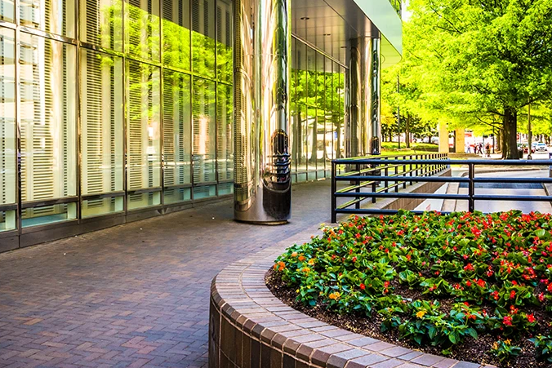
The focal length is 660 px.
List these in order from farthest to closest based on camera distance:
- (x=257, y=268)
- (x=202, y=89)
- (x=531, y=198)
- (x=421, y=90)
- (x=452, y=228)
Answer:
(x=421, y=90) > (x=202, y=89) > (x=531, y=198) > (x=452, y=228) > (x=257, y=268)

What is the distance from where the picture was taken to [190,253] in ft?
30.4

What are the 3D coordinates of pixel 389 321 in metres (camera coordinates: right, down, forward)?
(0.60, 0.72, 3.56)

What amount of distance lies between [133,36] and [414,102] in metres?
26.2

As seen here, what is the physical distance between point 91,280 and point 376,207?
614cm

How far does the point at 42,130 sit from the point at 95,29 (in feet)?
8.02

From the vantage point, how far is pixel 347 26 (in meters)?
22.1

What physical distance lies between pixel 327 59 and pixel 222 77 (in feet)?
39.0

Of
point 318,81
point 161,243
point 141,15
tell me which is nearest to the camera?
point 161,243

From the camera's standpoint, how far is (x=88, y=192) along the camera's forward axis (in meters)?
11.5

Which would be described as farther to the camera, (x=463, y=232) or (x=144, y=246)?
(x=144, y=246)

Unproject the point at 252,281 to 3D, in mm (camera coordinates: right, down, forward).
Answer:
(-164, 679, 4602)

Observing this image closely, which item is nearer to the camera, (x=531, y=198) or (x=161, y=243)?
(x=531, y=198)

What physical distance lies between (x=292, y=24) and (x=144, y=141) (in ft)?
31.3

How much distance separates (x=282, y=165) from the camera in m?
12.1

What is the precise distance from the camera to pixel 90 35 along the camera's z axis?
37.8ft

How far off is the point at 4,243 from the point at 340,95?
23.3 metres

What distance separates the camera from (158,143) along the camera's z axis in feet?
46.1

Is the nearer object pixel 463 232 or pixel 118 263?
pixel 463 232

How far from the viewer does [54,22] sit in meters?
10.6

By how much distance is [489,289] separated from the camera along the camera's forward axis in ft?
13.0

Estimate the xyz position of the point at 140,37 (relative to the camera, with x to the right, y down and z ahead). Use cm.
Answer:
(-278, -299, 1320)

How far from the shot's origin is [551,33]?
2829 cm
